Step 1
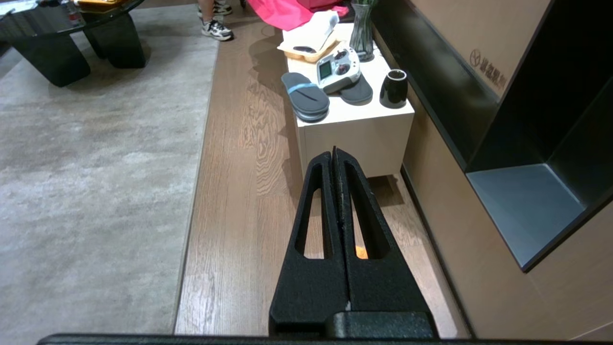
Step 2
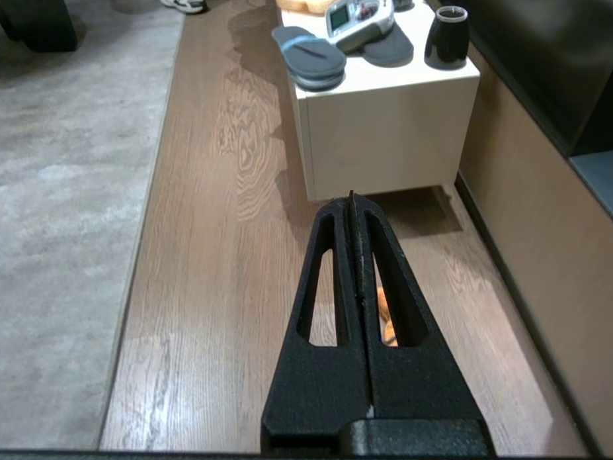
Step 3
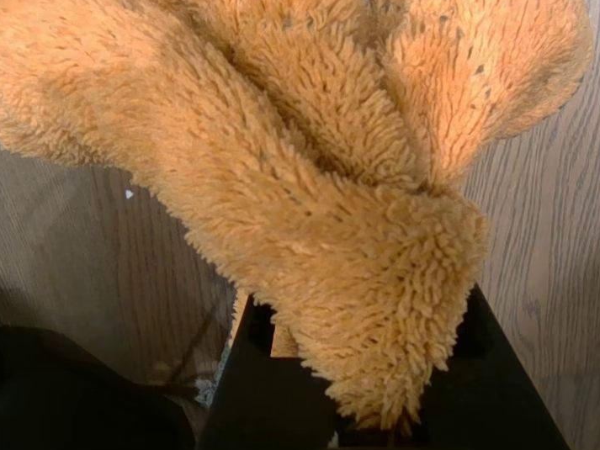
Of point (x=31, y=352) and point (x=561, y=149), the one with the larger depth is point (x=31, y=352).
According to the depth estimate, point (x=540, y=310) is 1.7 ft from the camera.
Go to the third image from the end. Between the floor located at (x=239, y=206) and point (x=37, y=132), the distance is 4.2 ft.
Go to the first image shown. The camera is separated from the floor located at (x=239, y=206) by 4.1 ft.
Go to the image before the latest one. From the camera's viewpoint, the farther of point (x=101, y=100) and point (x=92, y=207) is point (x=101, y=100).
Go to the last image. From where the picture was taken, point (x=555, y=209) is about 1.6 ft away.
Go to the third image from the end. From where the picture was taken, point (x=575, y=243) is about 1.9 ft away.
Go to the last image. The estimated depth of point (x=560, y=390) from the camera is 1.9 ft.
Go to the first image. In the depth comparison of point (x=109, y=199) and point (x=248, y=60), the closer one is point (x=109, y=199).
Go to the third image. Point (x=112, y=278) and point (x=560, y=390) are 1.6 ft apart.
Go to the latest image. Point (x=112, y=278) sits 1.7 ft from the camera.
